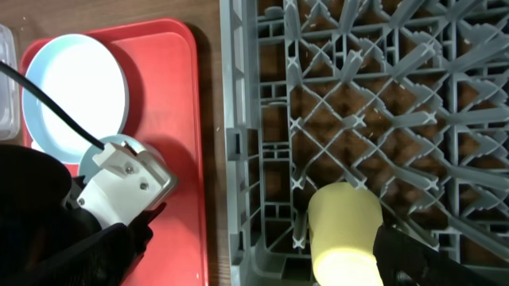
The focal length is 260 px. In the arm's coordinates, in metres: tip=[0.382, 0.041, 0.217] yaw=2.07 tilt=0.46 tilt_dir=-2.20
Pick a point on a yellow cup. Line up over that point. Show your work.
Yellow cup: pixel (343, 226)
Where the gripper would land: (289, 170)
Offset right in the image ~ 0.050 m
Offset up in the image ~ -0.036 m
Image right, in the arm's axes = (cos(yaw), sin(yaw)) = (cos(2.07), sin(2.07)) = (-0.479, 0.878)
Image up, in the arm's axes = (-sin(yaw), cos(yaw)) = (-0.878, -0.479)
Move = offset right * image right + offset up * image up = 0.050 * (-0.479, 0.878) + (-0.036) * (-0.878, -0.479) = (0.008, 0.061) m
Goal = tip + move = (0.382, 0.041) + (0.008, 0.061) = (0.390, 0.102) m
Length of the move = sqrt(0.008**2 + 0.061**2) = 0.062 m
Lined up before the move (within 0.02 m)? 0.062 >= 0.02, so no
